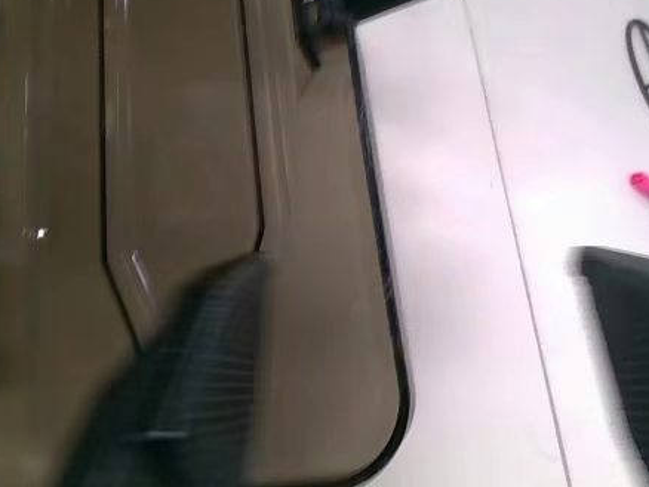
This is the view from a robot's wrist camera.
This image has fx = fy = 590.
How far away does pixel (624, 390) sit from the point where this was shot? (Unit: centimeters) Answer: 8.6
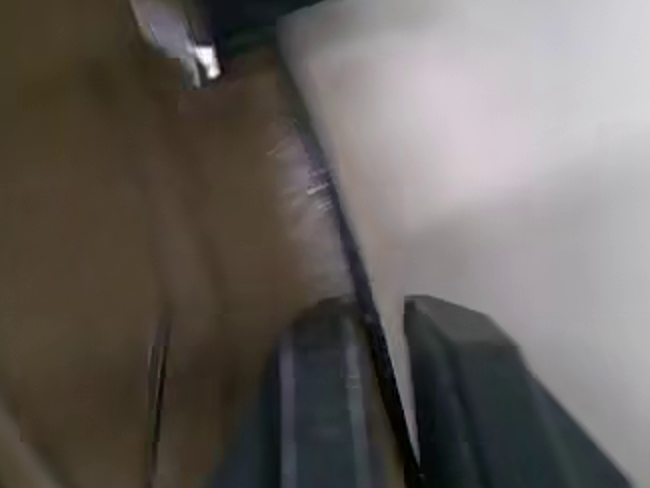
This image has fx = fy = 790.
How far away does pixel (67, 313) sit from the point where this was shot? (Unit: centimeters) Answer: 10.0
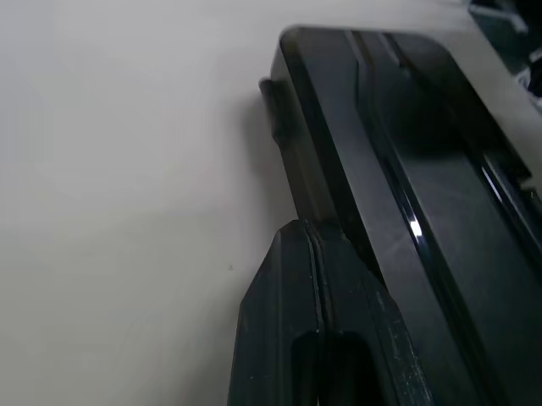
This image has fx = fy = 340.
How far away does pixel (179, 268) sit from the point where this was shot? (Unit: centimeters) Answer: 9.8
